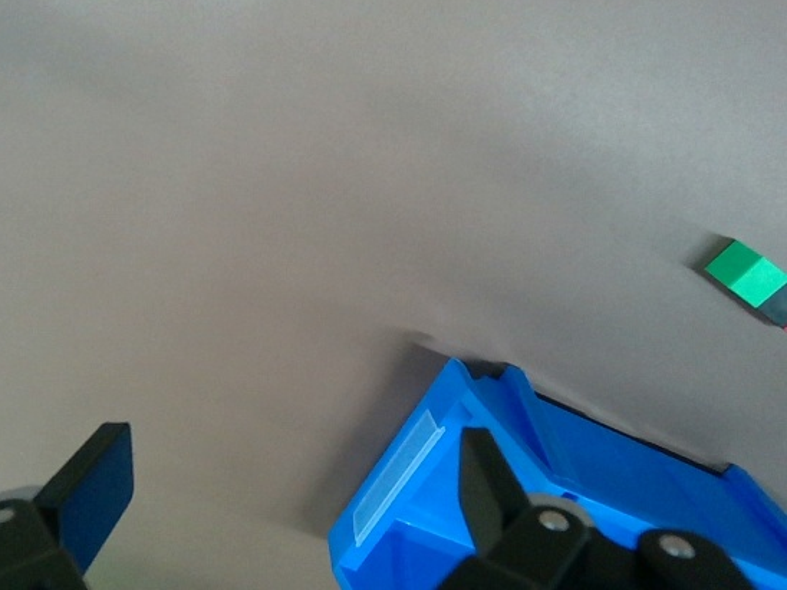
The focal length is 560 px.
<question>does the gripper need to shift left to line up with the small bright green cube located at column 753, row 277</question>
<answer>no</answer>
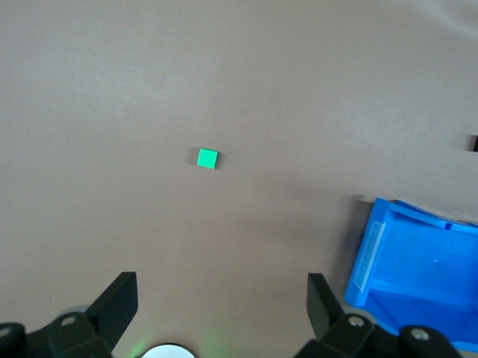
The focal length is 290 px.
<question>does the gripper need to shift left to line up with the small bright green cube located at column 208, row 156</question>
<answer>yes</answer>
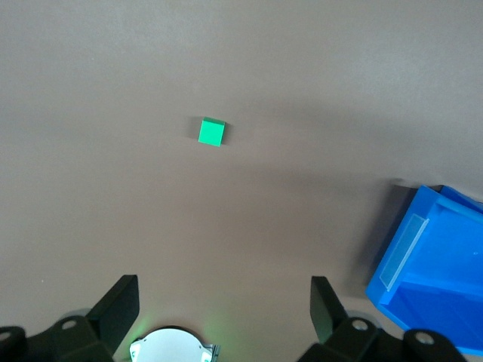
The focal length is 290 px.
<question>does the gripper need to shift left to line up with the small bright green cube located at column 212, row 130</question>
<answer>yes</answer>
